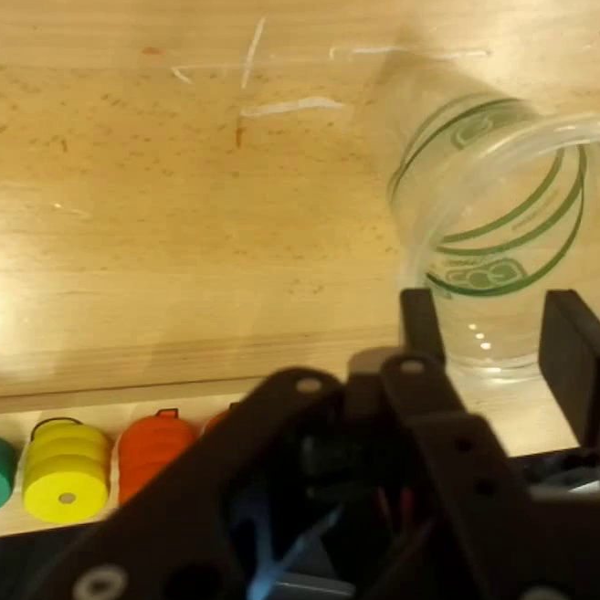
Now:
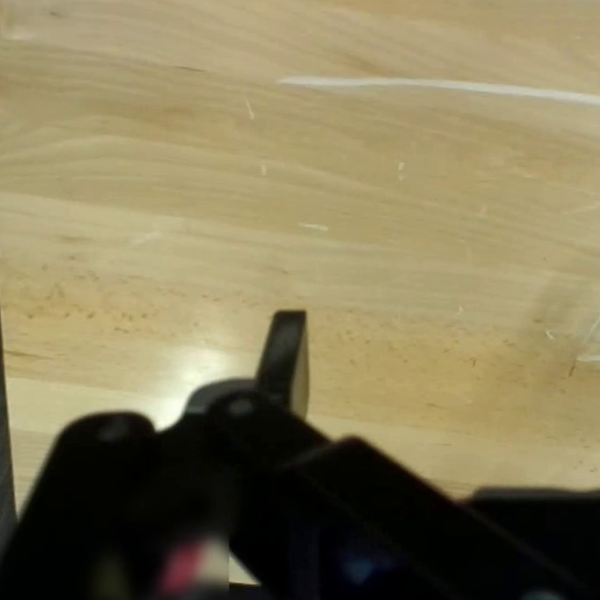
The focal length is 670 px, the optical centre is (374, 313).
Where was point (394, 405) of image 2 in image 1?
out of view
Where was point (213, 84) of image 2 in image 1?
out of view
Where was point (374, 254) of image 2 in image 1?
out of view
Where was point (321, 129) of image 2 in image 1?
out of view
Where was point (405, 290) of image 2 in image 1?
out of view
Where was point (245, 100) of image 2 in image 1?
out of view
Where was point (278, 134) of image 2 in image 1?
out of view
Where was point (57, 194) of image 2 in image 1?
out of view
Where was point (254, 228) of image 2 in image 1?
out of view
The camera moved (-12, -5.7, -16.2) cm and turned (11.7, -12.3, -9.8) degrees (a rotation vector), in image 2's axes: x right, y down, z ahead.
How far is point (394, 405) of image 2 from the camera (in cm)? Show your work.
Match in image 1: out of view, so can't triangulate
Depth by eye ~ 46.3 cm
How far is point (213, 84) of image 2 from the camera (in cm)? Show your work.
Match in image 1: out of view, so can't triangulate
Depth by eye ~ 37.3 cm
